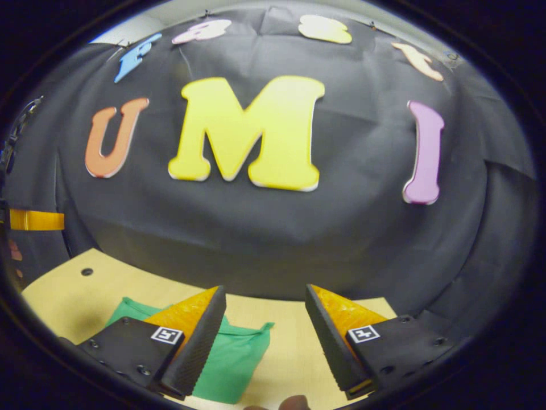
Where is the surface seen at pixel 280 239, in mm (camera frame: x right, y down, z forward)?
(17, 84, 385)

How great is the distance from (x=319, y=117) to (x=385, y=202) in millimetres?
260

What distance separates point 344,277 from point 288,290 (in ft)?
0.51

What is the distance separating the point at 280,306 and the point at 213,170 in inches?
16.61

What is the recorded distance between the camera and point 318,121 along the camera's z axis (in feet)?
1.15

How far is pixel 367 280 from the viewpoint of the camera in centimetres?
41.4

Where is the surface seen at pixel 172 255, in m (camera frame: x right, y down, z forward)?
(-0.264, 0.150, 0.409)

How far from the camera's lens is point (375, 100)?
1.098ft

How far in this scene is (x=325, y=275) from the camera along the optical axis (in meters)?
0.41

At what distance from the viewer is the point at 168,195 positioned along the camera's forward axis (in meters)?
0.38

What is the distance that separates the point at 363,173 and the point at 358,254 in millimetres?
211

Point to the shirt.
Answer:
[231, 359]

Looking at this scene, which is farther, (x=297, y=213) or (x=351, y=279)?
(x=351, y=279)

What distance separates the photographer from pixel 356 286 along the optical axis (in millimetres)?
424

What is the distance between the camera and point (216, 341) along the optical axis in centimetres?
25.7

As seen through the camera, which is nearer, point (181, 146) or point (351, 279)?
point (181, 146)

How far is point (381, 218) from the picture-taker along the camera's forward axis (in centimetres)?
36.7
